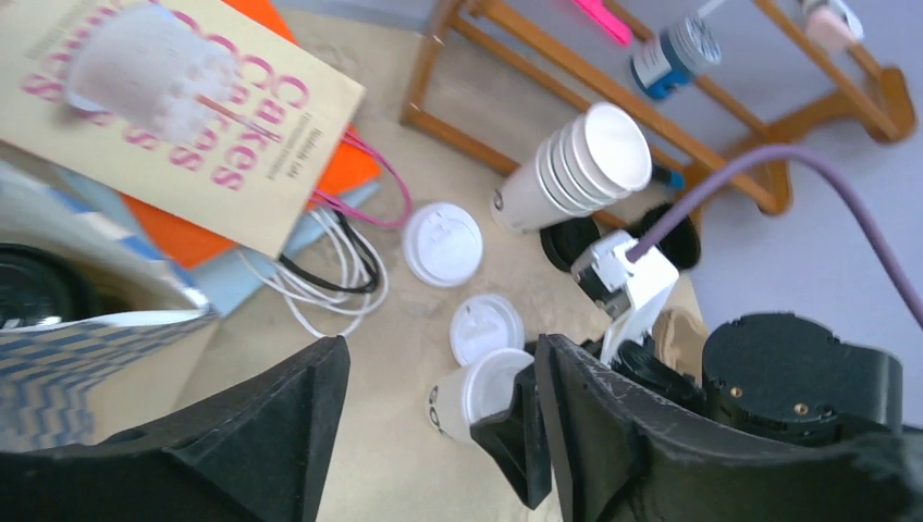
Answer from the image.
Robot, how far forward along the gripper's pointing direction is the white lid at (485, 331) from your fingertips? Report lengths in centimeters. 21.2
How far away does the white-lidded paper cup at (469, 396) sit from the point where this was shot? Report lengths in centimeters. 37.0
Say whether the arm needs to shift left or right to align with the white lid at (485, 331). right
